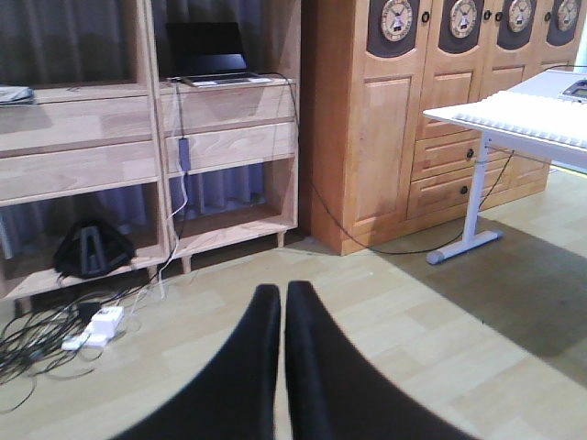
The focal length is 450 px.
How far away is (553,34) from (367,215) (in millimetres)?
1339

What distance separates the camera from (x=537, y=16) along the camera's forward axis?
84.52 inches

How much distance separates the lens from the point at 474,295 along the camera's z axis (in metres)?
1.73

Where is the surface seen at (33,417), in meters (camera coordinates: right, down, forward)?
(-0.659, 0.571, 1.215)

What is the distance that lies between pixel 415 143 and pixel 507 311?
2.563 ft

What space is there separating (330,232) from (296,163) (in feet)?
1.18

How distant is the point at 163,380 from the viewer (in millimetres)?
1332

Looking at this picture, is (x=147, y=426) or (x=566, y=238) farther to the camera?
(x=566, y=238)

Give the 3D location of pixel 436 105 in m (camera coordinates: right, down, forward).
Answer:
(0.673, -0.422, 2.002)

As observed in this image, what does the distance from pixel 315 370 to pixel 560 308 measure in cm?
190.8

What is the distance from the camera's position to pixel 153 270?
180.1cm

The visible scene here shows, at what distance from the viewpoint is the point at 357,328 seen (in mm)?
1552

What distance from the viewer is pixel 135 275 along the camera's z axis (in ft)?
6.04

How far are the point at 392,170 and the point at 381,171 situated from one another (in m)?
0.06

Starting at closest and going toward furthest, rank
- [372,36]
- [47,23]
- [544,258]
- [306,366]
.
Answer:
[306,366], [47,23], [372,36], [544,258]

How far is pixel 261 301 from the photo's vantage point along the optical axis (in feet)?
0.35

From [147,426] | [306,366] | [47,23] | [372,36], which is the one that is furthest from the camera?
[372,36]

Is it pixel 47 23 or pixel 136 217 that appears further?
pixel 136 217

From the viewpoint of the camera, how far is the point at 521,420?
3.933ft

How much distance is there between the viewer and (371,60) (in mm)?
1721

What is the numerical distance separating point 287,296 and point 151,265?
1753 millimetres

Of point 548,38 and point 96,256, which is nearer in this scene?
point 96,256

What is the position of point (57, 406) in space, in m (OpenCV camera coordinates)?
(-0.611, 0.556, 1.248)
